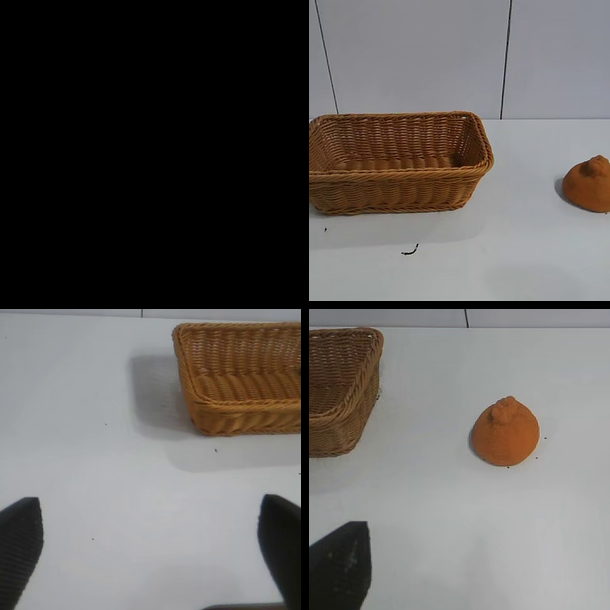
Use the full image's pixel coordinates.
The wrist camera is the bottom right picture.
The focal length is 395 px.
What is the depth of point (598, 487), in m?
0.445
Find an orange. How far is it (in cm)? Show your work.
Position in the image: (506, 433)
Edge pixels: (481, 458), (529, 410)
Size in pixels = sqrt((529 - 481)**2 + (458 - 410)**2) = 68 px
Real size ~ 8.3 cm
Depth = focal length * real size / size in pixels = 395 * 8.3 / 68 = 48.2 cm
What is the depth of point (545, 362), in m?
0.624
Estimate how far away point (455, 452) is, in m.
0.491
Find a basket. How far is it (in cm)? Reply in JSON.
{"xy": [316, 388], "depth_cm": 58.2}
